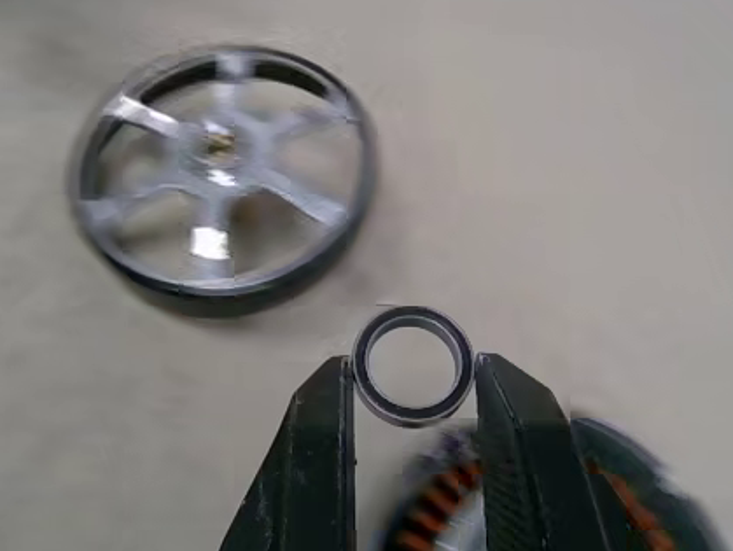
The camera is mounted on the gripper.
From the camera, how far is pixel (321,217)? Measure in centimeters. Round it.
It's about 17 centimeters away.
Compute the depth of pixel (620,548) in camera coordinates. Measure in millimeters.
Looks like 67 millimeters.
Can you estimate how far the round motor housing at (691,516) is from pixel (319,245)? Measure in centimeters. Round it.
Close to 10 centimeters.
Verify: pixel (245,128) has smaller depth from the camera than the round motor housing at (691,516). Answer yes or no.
no
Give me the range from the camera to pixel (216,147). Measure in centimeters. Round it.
Somewhere near 17 centimeters.
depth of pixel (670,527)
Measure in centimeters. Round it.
About 15 centimeters.
